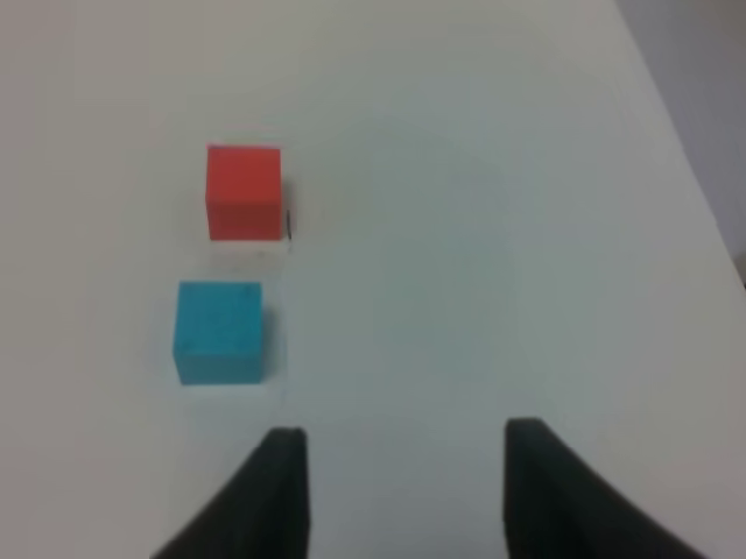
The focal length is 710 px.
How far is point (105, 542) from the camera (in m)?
0.32
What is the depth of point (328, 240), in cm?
42.3
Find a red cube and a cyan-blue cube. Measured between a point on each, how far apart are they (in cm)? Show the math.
Red cube: at (245, 175), depth: about 39.1 cm
Cyan-blue cube: at (218, 315), depth: about 34.4 cm
Offset across the image: about 7.5 cm
Depth offset = 39.1 - 34.4 = 4.7 cm
Distance = sqrt(offset across the image^2 + depth offset^2) = sqrt(7.5^2 + 4.7^2) = 8.9 cm
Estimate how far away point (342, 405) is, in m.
0.37
